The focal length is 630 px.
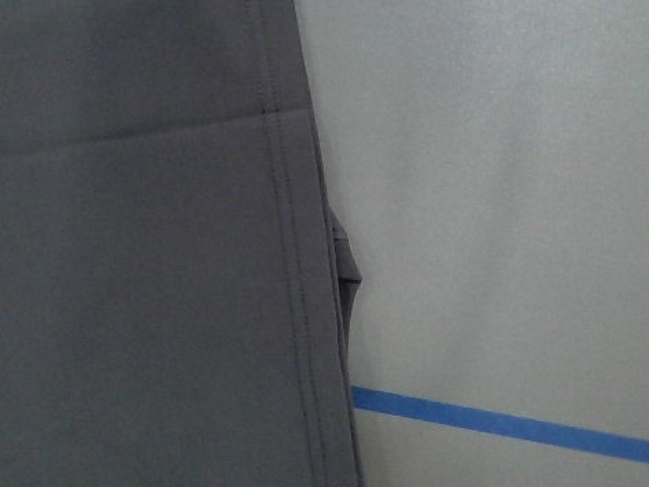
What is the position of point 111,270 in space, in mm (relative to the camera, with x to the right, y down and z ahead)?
(-98, 13, 291)

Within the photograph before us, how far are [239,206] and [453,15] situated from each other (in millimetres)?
130

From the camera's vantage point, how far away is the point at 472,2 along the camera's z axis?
0.287m

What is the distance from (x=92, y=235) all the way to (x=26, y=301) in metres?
0.044

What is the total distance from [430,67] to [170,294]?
0.157 meters

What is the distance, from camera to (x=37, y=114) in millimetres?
294

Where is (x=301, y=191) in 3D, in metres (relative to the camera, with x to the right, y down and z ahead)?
(-0.011, -0.024, 0.287)

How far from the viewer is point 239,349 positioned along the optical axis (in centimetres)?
28.6

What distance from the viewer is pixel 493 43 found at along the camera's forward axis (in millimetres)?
287

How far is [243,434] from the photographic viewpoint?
287 mm

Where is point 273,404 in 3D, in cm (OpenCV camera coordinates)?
(-2.3, 7.2, 28.5)

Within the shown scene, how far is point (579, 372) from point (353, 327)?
103 millimetres

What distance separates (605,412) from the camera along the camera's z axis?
0.288 meters

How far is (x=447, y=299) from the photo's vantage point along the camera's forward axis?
28.9 centimetres

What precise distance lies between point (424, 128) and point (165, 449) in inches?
7.40

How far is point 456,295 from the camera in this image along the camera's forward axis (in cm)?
28.9

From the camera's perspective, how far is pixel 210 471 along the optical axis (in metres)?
0.288

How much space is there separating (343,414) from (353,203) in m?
0.095
